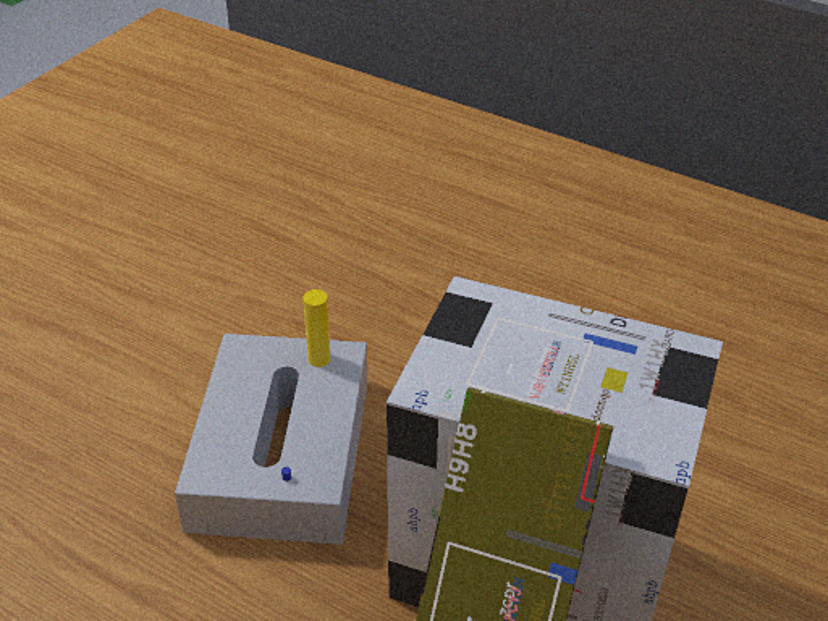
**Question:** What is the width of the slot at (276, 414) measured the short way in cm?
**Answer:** 1.6

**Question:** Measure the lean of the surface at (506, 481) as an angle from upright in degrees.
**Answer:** 34

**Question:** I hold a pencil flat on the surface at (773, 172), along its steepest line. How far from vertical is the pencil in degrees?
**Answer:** 0

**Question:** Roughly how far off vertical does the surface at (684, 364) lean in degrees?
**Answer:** 90

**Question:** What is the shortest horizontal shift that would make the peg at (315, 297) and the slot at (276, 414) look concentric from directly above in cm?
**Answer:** 5.0

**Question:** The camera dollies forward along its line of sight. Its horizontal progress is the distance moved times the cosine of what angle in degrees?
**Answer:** 42

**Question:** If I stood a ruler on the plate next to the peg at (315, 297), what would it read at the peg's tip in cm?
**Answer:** 4.9

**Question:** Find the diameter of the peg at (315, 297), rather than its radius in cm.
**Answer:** 1.4

